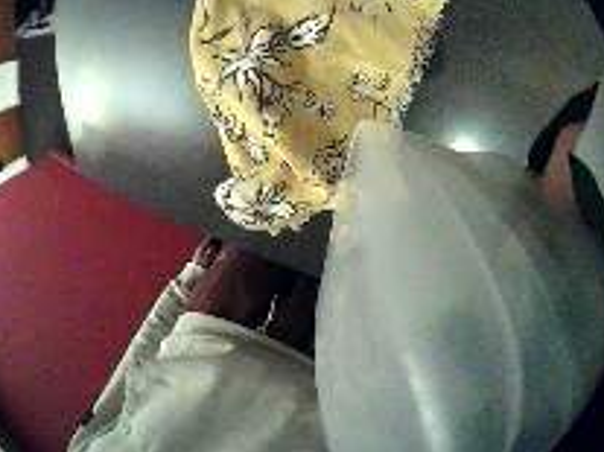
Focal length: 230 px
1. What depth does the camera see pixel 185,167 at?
Approximately 323 mm
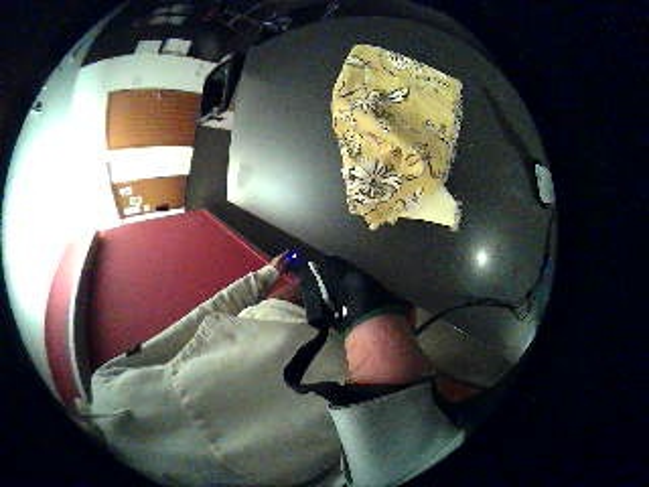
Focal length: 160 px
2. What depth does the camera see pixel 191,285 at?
Approximately 1281 mm
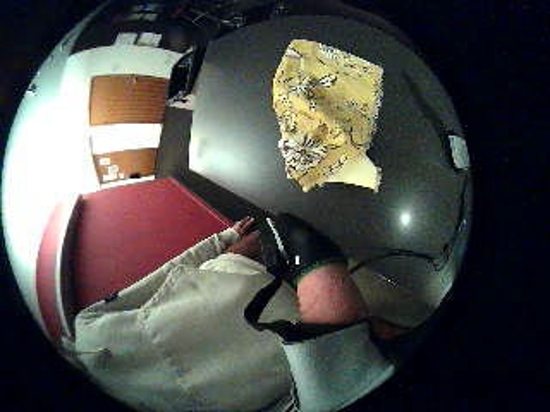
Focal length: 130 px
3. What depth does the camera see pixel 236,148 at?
Approximately 417 mm
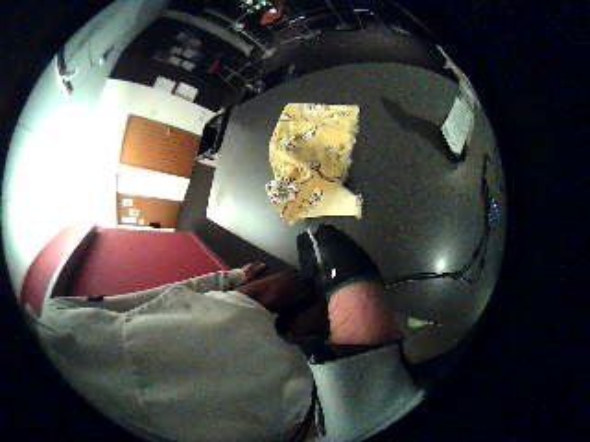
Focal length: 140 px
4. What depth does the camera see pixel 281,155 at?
Approximately 333 mm
